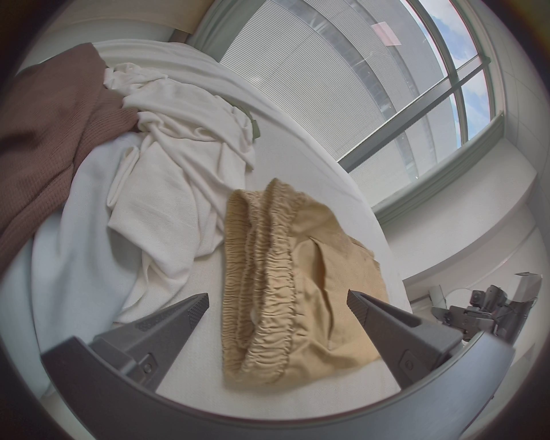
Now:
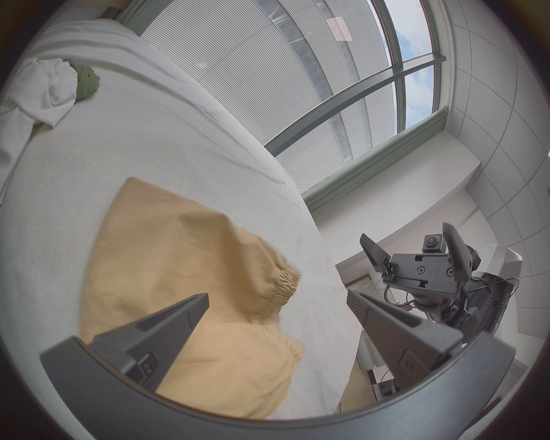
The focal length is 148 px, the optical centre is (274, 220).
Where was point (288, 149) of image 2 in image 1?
[360, 166]
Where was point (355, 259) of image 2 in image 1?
[419, 277]
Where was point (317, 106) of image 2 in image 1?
[383, 125]
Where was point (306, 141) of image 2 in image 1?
[376, 159]
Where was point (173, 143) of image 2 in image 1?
[313, 184]
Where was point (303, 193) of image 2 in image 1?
[373, 207]
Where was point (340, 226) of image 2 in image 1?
[406, 241]
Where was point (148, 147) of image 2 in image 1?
[307, 190]
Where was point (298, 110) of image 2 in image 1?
[366, 129]
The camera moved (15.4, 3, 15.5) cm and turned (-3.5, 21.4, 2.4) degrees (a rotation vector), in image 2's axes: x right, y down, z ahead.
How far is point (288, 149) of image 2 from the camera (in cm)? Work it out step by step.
Match in image 1: (360, 166)
Lens distortion: too large to triangulate
Depth ≈ 126.8 cm
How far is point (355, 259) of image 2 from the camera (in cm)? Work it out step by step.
Match in image 1: (419, 277)
Lens distortion: too large to triangulate
Depth ≈ 182.9 cm
